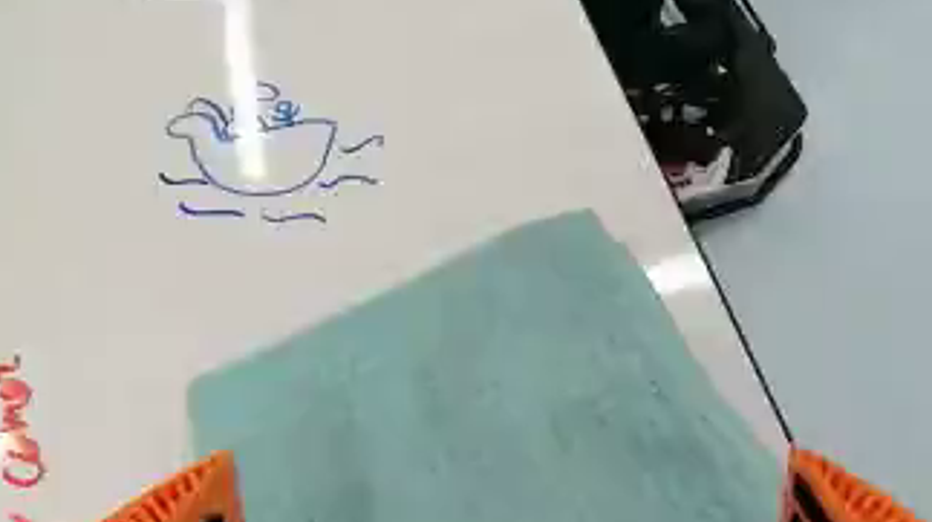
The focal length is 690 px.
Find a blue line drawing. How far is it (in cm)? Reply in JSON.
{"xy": [275, 151], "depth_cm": 31.9}
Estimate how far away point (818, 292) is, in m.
1.129
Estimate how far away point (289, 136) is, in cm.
32.2
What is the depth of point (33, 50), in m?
0.347
